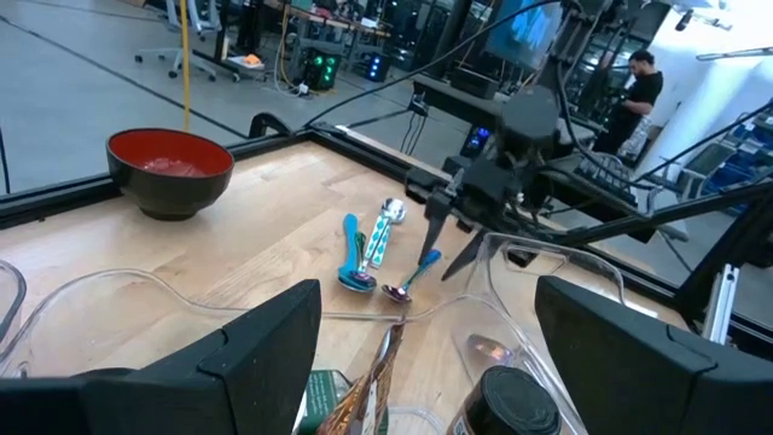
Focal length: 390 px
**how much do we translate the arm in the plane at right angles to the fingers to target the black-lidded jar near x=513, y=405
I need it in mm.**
right: 53 mm, down: 99 mm

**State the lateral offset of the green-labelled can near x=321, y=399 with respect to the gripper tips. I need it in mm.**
left: 51 mm

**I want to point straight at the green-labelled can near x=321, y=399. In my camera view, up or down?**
down

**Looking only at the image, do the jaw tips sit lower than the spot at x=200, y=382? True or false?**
false

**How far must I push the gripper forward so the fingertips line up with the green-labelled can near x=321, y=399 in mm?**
~86 mm

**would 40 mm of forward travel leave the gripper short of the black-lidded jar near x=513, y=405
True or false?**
true

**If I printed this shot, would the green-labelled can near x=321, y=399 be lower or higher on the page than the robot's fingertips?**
lower

